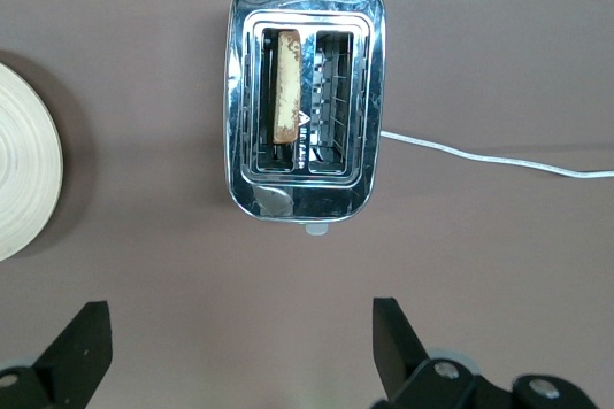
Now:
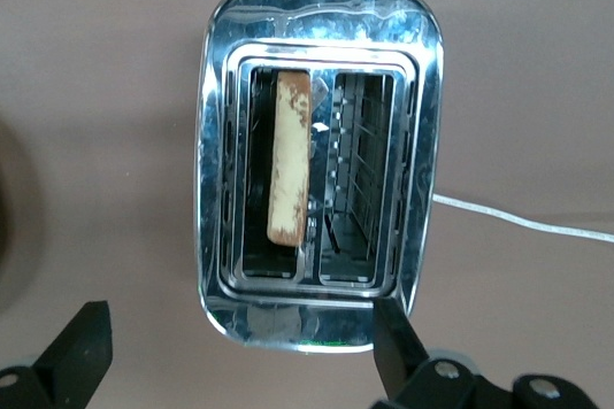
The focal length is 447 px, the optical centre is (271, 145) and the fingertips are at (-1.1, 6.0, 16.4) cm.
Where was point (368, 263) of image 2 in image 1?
[341, 163]
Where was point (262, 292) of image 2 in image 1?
[270, 181]
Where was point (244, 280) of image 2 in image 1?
[258, 172]
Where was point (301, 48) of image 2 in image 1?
[294, 15]
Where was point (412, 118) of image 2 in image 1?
[366, 60]
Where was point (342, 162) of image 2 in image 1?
[324, 103]
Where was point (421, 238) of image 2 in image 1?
[375, 140]
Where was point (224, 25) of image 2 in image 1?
[244, 1]
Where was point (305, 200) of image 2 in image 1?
[298, 108]
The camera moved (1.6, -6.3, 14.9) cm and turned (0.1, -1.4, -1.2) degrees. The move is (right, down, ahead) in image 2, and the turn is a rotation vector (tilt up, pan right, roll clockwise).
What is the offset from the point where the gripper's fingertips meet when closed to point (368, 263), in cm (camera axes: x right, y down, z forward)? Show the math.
In image 1: (341, 163)
Lens distortion: small
With the camera's turn undone = (341, 163) rotated by (-0.1, 1.4, 1.2) degrees = (352, 165)
Parallax in y = 165 - 263 = -98 px
Pixels from centre = 165 - 145 = 20 px
Depth = (focal length × move down - pixels from centre × move ahead) / parallax = (447 × (-6.3) - 20 × 14.9) / (-98) = (-2816.1 - 298) / (-98) = -3114.1 / (-98) = 31.8 cm
Right of the camera = (x - centre x) × depth / focal length = (368 - 271) × 31.8 / 447 = 6.9 cm
Down from the camera = (y - centre y) × depth / focal length = (263 - 145) × 31.8 / 447 = 8.4 cm
From the fingertips = (right, down, depth) - fingertips = (6.9, 8.4, 31.8) - (-1.1, 6.0, 16.4) = (8.0, 2.4, 15.4) cm
Is that point where the fingertips would close? no
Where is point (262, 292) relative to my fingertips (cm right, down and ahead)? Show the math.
In image 1: (270, 181)
Lens distortion: small
With the camera's turn undone = (270, 181) rotated by (-0.1, 1.4, 1.2) degrees = (280, 182)
Parallax in y = 182 - 292 = -110 px
Pixels from centre = 182 - 145 = 37 px
Depth = (focal length × move down - pixels from centre × move ahead) / parallax = (447 × (-6.3) - 37 × 14.9) / (-110) = (-2816.1 - 551.3) / (-110) = -3367.4 / (-110) = 30.6 cm
Right of the camera = (x - centre x) × depth / focal length = (262 - 271) × 30.6 / 447 = -0.6 cm
Down from the camera = (y - centre y) × depth / focal length = (292 - 145) × 30.6 / 447 = 10.1 cm
From the fingertips = (right, down, depth) - fingertips = (-0.6, 10.1, 30.6) - (-1.1, 6.0, 16.4) = (0.5, 4.1, 14.2) cm
Is that point where the fingertips would close? no
